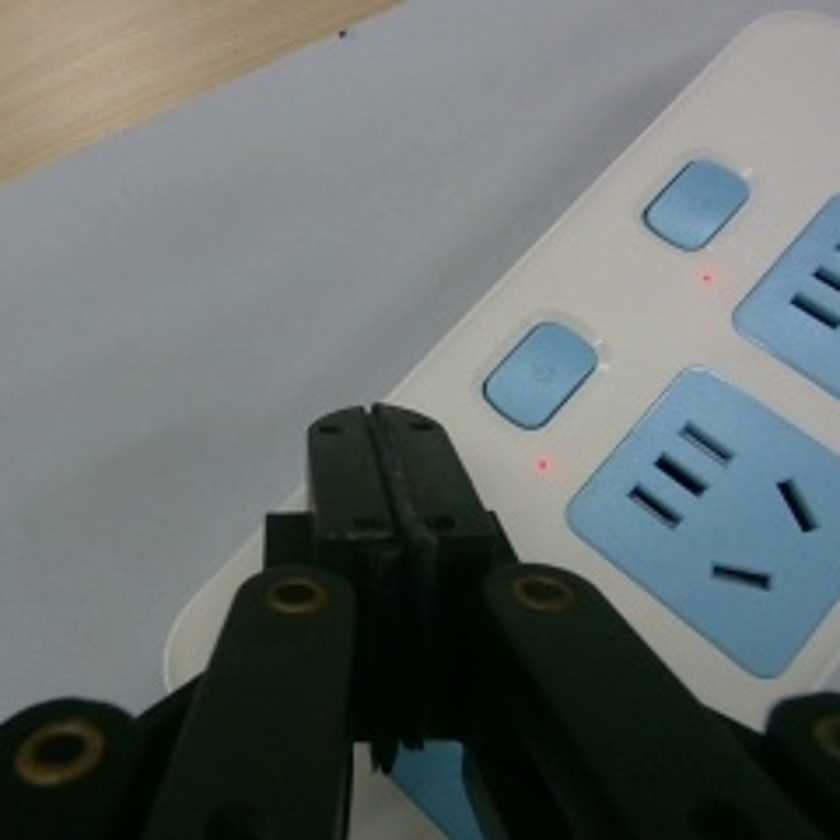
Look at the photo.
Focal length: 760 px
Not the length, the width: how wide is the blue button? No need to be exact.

1 cm

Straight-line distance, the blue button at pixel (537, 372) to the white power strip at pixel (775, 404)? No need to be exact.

3 cm

